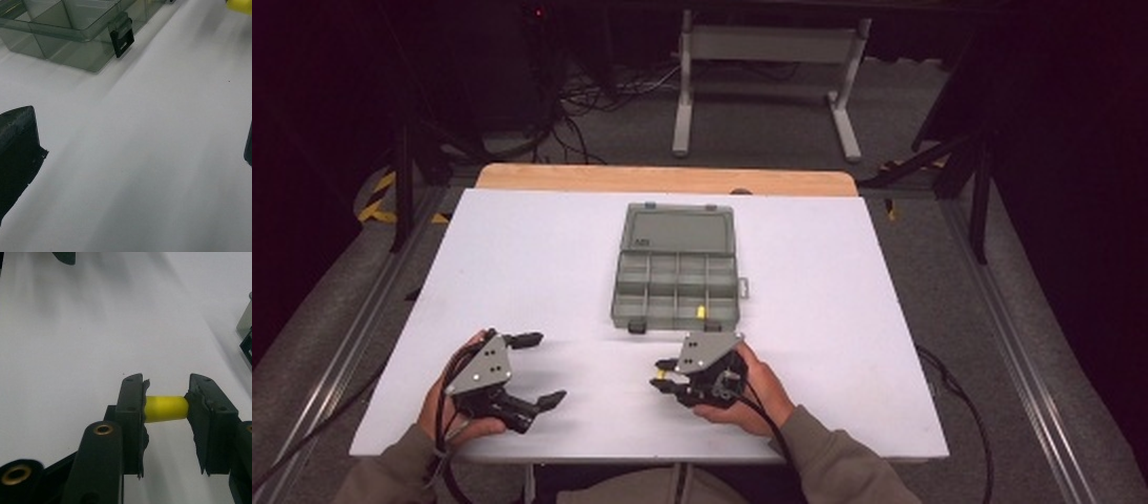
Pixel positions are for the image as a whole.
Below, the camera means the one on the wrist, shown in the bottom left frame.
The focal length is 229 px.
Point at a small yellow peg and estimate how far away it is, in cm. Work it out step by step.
Location: (166, 409)
Opposite edges: (166, 396), (166, 420)
Apparent span = 420 - 396 = 24 px
Actual span: about 1.1 cm
Depth = focal length * actual span / apparent span = 229 * 1.1 / 24 = 10.5 cm
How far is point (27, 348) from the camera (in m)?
0.166
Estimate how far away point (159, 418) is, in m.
0.097
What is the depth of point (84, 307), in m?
0.197
